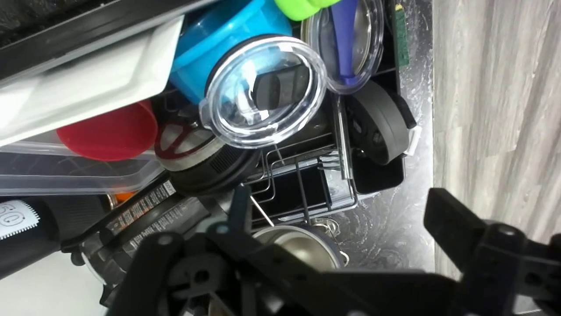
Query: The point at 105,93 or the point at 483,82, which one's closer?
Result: The point at 105,93.
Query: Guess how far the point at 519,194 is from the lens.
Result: ~2.311 meters.
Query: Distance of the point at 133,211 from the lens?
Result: ~0.373 meters.
